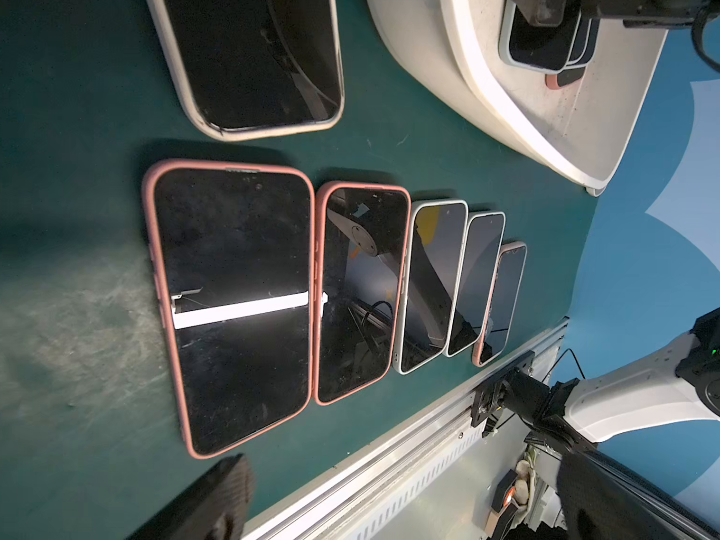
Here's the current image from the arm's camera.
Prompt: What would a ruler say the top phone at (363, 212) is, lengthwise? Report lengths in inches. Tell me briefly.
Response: It's 6 in long.

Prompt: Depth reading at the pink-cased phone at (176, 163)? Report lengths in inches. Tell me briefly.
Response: Around 5 in.

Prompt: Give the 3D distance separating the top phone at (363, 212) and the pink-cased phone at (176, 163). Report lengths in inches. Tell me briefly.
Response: roughly 4 in

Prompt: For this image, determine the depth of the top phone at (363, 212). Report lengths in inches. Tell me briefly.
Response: Looks like 8 in.

